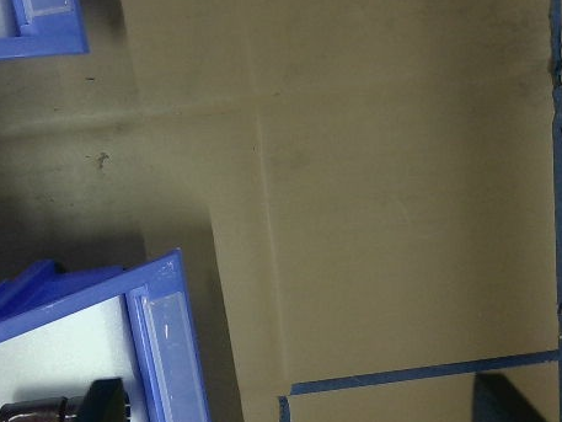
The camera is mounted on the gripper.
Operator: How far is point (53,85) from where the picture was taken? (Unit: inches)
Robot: about 16.3 in
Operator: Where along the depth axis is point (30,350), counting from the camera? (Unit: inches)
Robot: about 17.0 in
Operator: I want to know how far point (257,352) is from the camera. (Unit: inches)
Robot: about 18.5 in
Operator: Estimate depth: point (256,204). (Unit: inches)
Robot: about 17.5 in
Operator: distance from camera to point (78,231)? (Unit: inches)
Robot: about 17.2 in
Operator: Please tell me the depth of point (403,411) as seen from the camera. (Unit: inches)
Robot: about 19.3 in
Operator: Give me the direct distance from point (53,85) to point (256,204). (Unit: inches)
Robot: about 7.0 in
